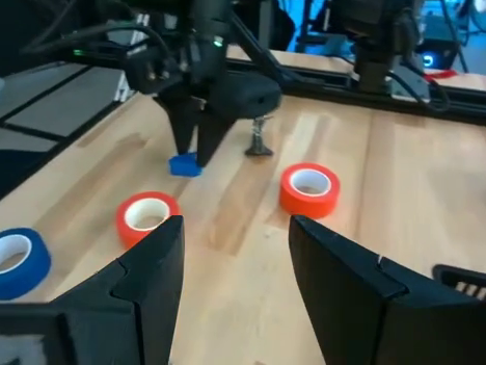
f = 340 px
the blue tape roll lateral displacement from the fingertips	18 cm to the left
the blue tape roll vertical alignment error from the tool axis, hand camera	12 cm down
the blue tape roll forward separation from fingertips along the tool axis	13 cm
